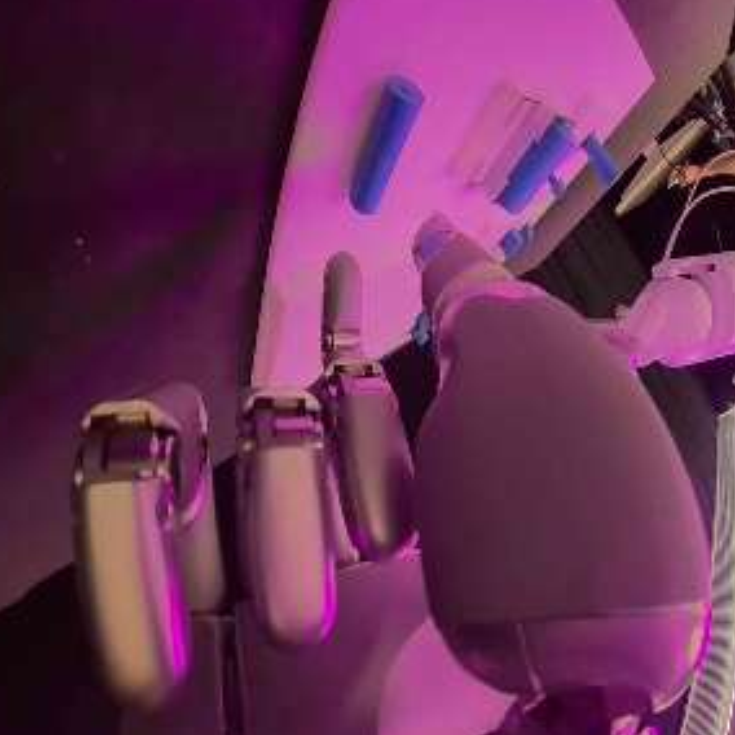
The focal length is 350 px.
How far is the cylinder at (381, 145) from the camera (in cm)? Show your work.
True size ≈ 4.8 cm
Opposite edges: (356, 207), (408, 83)
Apparent size = √((408 − 356)² + (207 − 83)²) = 134 px
Depth = focal length × true size ÷ apparent size = 350 × 4.8 ÷ 134 = 12.5 cm
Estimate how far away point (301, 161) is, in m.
0.119
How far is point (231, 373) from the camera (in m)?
0.217
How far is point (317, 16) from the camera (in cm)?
8.3
